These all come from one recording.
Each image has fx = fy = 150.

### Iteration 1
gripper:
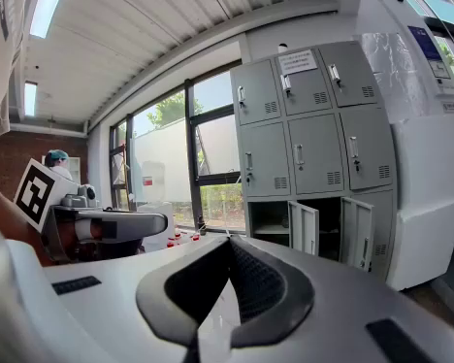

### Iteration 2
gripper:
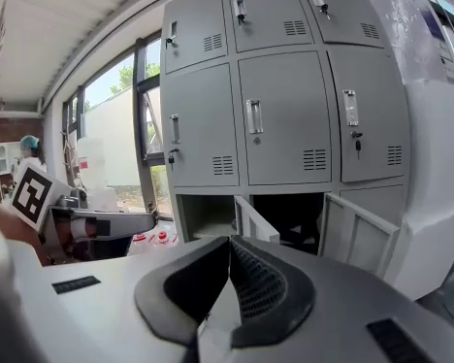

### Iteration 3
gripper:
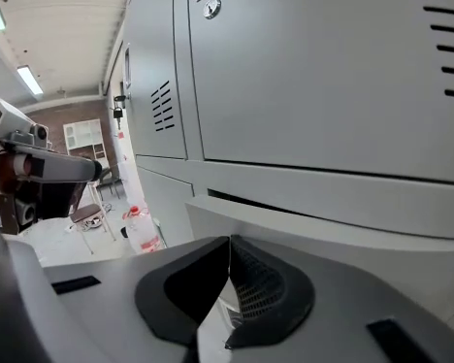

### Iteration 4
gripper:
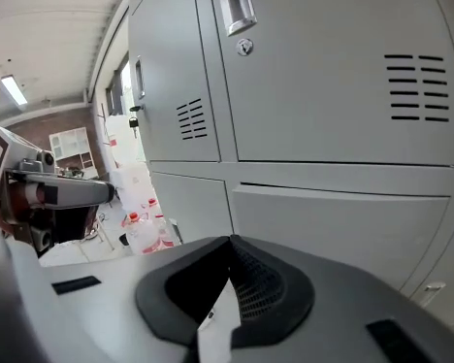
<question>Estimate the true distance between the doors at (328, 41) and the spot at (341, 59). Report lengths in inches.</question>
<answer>0.9 inches</answer>
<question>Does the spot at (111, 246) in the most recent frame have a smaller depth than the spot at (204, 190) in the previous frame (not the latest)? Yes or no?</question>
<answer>no</answer>
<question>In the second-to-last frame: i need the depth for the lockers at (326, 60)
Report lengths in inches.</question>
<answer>2.0 inches</answer>
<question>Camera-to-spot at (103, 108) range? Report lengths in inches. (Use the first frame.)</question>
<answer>97.5 inches</answer>
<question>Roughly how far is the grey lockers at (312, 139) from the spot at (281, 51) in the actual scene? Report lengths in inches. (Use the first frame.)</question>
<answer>25.7 inches</answer>
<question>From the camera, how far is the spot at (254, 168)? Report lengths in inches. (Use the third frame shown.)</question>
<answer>4.3 inches</answer>
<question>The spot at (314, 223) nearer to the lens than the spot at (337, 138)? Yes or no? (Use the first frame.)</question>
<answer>yes</answer>
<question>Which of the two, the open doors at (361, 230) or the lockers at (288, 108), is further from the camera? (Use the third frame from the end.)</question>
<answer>the lockers</answer>
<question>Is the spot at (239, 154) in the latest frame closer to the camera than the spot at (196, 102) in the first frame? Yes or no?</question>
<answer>yes</answer>
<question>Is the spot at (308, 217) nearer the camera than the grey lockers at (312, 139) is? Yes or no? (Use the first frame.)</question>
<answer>yes</answer>
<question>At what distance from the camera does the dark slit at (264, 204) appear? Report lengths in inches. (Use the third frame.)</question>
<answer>4.7 inches</answer>
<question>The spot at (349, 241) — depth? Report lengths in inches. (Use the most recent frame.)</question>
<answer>5.5 inches</answer>
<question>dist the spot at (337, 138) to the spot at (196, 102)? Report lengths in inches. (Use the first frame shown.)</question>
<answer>73.7 inches</answer>
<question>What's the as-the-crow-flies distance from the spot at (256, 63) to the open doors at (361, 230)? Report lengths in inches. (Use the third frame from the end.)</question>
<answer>21.6 inches</answer>
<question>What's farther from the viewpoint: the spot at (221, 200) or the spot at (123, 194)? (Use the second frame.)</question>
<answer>the spot at (123, 194)</answer>
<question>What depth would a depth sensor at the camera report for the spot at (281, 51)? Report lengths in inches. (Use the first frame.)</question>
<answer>28.3 inches</answer>
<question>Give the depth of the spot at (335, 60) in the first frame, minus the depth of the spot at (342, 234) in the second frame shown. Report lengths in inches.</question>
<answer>9.3 inches</answer>
